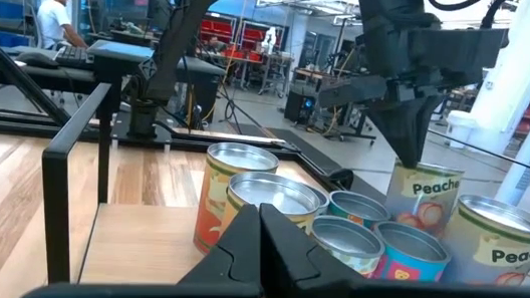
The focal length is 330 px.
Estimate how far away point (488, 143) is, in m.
3.85
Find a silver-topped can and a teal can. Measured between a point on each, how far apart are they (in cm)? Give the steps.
Silver-topped can: pixel (256, 188), depth ≈ 24.8 cm
Teal can: pixel (352, 207), depth ≈ 35.5 cm
Difference across the image ≈ 11.9 cm
Depth difference = 35.5 − 24.8 = 10.7 cm
Straight-line distance = √(difference across the image² + depth difference²) = √(11.9² + 10.7²) = 16.0 cm
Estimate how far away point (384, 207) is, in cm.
35.5
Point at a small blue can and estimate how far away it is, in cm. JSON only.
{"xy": [415, 259], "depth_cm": 27.2}
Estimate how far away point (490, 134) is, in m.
3.83
